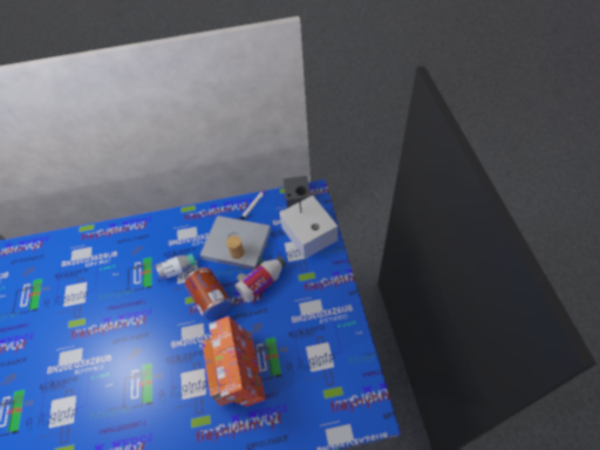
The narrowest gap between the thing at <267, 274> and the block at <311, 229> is 5 cm.
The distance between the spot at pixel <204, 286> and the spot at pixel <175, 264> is 13 cm.
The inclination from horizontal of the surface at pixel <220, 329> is 14°.
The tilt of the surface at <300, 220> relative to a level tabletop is 0°.
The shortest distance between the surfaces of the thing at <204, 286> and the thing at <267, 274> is 3 cm.
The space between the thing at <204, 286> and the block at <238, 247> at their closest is 4 cm.
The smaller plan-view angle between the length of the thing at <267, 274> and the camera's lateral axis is 43°.
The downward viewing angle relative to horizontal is 55°.
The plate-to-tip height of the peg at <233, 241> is 6 cm.
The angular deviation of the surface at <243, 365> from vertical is 15°.
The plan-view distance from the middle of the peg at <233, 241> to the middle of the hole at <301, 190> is 25 cm.
